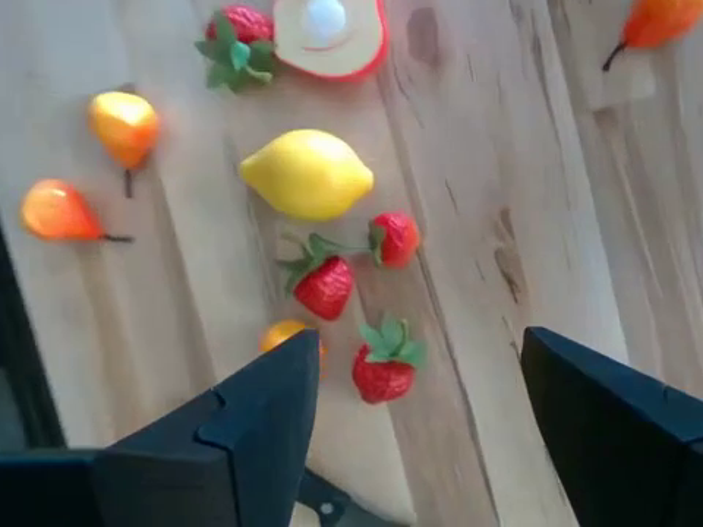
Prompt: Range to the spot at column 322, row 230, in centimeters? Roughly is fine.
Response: ~25cm

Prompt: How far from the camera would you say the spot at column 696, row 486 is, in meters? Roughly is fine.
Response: ~0.05m

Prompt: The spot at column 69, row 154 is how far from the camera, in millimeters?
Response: ~266mm

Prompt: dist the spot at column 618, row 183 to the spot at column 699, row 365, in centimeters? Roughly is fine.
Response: ~11cm

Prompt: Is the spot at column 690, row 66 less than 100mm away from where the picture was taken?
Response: No

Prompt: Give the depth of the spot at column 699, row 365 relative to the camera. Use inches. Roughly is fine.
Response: ~9in

